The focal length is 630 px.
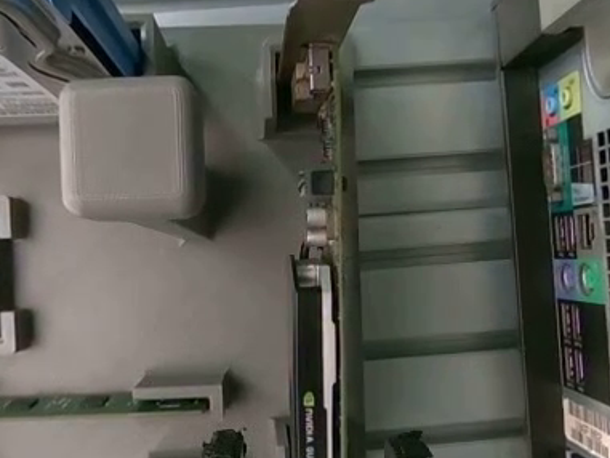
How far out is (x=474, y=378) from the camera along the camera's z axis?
27.7cm

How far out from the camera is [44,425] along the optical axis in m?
0.262

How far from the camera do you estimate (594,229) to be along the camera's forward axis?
231 mm

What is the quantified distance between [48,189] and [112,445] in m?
0.114

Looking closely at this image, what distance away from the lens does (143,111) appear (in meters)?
0.130

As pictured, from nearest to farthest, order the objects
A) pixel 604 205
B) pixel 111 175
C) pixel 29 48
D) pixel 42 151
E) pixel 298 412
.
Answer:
pixel 111 175 < pixel 29 48 < pixel 298 412 < pixel 604 205 < pixel 42 151

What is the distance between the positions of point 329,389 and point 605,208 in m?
0.117

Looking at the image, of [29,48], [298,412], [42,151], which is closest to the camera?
[29,48]

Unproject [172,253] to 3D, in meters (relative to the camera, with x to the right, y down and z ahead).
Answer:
(-0.057, 0.011, 0.269)

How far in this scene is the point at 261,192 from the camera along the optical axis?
273 mm

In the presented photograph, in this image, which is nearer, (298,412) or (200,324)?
(298,412)

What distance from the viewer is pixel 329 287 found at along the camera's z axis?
19.5 centimetres

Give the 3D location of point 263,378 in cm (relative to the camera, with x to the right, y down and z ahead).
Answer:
(-1.8, 6.5, 26.9)

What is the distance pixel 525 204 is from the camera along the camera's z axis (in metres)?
0.263

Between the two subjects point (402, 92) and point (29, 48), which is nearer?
point (29, 48)

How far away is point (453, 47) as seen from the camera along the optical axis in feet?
0.929

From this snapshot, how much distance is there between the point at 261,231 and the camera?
0.272 metres

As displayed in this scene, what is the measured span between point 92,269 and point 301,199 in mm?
95

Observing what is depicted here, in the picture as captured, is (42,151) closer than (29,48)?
No

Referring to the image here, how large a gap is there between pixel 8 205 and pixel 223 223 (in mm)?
89

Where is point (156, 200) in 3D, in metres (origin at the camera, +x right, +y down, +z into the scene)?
(-0.031, -0.006, 0.130)

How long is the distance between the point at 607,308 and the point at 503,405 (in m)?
0.075

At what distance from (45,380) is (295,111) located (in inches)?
6.10
